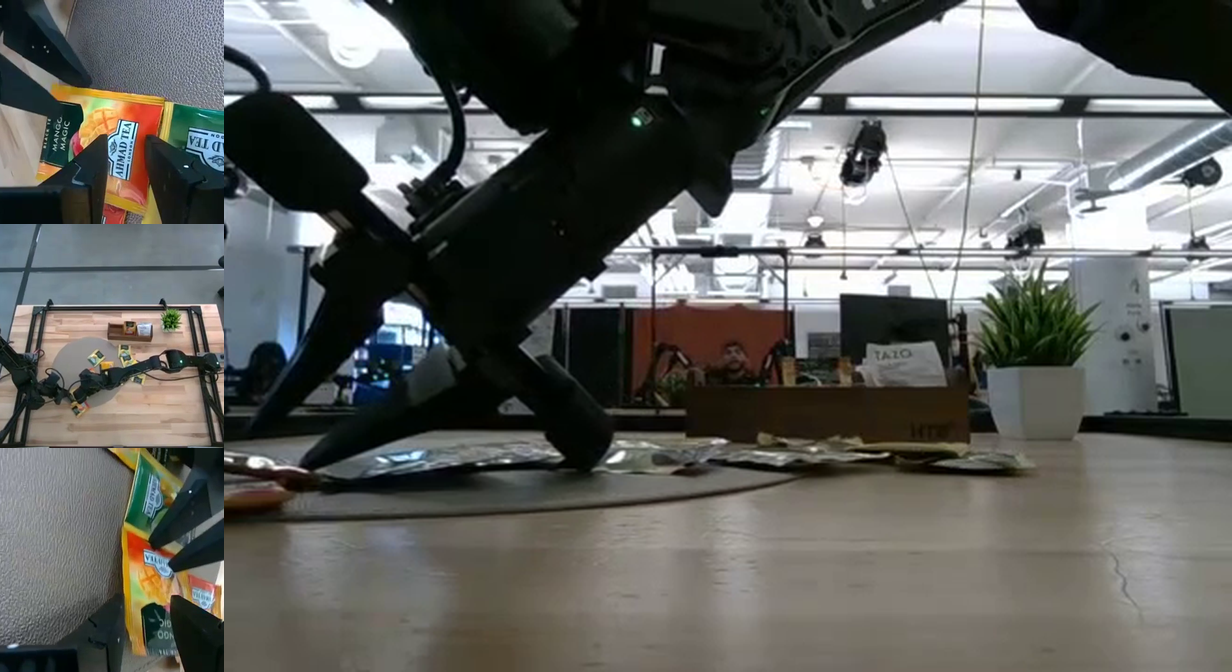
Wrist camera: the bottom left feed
Please report the distance between the fingertips and the orange tea sachet located at (x=148, y=588). A rough figure will do. -> Around 2 centimetres.
